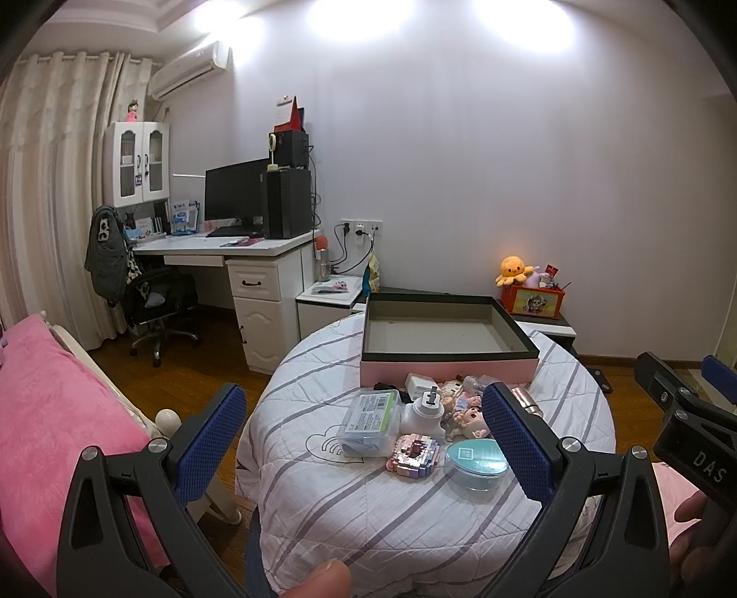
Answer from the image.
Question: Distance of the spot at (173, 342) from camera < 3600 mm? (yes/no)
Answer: Yes

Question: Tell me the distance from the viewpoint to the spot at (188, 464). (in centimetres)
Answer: 6.1

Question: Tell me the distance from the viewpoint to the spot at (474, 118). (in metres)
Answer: 1.218

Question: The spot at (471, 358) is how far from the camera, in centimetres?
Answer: 38.2

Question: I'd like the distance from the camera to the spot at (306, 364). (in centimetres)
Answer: 45.0

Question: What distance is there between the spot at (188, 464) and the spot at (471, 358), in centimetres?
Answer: 38.5

